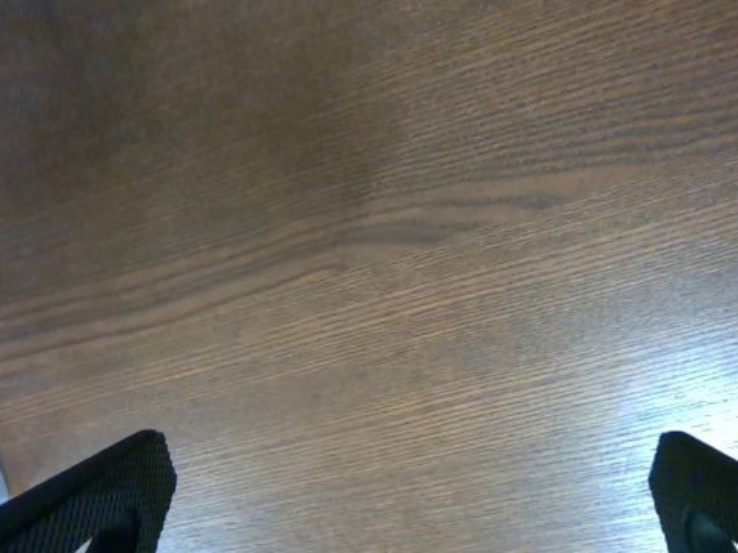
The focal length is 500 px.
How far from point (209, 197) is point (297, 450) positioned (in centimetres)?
12.9

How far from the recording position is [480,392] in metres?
0.225

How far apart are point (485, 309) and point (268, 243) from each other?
0.105m

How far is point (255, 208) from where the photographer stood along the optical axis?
23.7cm

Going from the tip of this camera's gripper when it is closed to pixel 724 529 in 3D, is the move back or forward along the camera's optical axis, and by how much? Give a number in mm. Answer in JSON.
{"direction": "back", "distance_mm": 25}

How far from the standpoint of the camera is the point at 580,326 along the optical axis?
0.697 ft

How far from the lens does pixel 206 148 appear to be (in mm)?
239

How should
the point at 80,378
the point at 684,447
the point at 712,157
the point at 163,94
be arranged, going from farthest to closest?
the point at 80,378
the point at 163,94
the point at 712,157
the point at 684,447

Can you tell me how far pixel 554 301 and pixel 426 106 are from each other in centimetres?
10.2

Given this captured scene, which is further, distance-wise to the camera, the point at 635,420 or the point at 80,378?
the point at 80,378

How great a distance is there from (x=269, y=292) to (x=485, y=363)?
0.346 ft

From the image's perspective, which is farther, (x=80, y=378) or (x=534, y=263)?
(x=80, y=378)

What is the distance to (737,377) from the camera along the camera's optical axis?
0.660 ft

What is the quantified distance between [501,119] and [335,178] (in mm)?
78

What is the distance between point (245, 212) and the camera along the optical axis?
0.239 meters

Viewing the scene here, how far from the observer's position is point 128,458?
8.5 centimetres

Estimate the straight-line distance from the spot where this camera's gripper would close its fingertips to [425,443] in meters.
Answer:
0.146

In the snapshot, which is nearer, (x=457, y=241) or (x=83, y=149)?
(x=457, y=241)

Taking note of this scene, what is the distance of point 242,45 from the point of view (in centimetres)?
23.1

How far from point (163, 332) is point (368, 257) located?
110mm

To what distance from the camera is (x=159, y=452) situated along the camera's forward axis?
0.095 m

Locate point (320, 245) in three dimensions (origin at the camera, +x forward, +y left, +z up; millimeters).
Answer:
(233, 22, 15)

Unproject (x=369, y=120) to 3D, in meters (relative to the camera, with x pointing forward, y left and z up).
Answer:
(0.222, -0.001, 0.069)

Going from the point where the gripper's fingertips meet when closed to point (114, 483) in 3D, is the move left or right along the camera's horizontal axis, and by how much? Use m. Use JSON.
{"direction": "left", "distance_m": 0.047}

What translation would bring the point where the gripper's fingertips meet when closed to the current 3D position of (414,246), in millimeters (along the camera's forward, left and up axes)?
(129, -13, 48)

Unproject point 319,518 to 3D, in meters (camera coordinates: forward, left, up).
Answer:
(0.247, 0.024, -0.119)

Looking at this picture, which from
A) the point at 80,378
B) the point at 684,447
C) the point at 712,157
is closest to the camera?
the point at 684,447
